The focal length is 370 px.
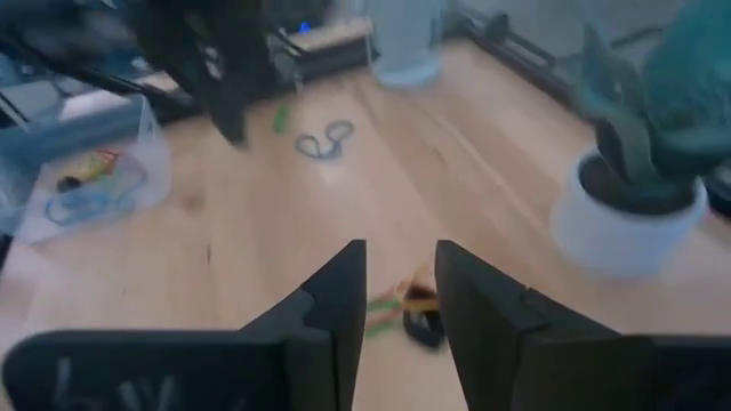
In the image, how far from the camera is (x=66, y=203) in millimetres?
430

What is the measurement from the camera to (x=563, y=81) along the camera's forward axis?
51.2cm

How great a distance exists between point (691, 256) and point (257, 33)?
40.4 cm

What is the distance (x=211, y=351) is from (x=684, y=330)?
0.381 metres

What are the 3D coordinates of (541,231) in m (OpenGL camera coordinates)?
(0.178, -0.027, -0.369)

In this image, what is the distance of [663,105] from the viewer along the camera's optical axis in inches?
10.16

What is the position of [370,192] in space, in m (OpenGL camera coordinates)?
(0.008, 0.013, -0.431)

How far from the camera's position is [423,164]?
45.3cm

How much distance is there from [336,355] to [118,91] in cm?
59.8

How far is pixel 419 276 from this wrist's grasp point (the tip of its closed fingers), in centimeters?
24.9

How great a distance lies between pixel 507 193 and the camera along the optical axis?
0.406m

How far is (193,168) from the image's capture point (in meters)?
0.498

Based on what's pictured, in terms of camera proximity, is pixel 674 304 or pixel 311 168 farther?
pixel 311 168

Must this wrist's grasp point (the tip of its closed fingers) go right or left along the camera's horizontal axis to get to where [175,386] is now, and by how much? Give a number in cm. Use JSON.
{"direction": "left", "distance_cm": 2.8}

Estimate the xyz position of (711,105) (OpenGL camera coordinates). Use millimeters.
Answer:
(223, 63, -236)

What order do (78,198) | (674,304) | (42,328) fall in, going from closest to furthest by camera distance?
(674,304)
(42,328)
(78,198)

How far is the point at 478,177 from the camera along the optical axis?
42.8cm

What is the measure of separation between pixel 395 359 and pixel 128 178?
1.204ft

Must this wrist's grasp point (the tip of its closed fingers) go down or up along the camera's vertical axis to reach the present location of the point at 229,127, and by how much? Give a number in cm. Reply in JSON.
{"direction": "up", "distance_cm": 6.6}

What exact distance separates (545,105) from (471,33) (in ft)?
0.754

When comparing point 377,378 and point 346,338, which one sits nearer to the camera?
point 346,338

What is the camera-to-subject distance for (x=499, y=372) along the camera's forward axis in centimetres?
6.9

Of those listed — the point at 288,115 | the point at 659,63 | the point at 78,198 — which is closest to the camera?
the point at 659,63

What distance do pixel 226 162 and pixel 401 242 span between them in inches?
10.65

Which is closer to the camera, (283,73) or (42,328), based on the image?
(42,328)

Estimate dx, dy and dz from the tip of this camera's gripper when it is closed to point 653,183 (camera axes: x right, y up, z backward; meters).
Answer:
(0.192, 0.033, -0.147)

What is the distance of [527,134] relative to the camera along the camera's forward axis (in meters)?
0.468
